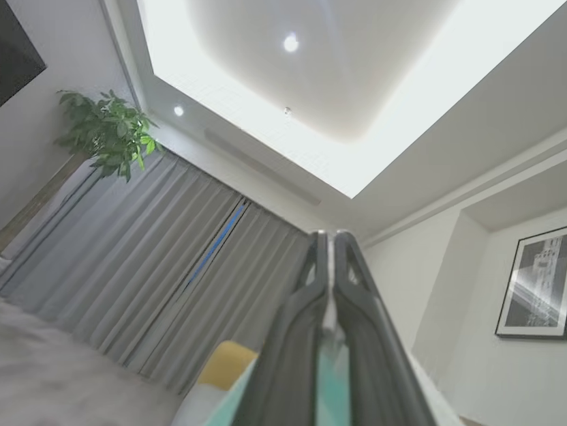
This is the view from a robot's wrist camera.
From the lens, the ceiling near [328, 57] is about 219.7 cm away.
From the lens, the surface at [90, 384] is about 235.0 cm away.
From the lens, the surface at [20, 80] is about 226.6 cm away.
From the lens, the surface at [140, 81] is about 360.4 cm away.
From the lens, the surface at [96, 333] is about 327.9 cm away.
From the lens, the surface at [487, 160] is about 206.1 cm away.
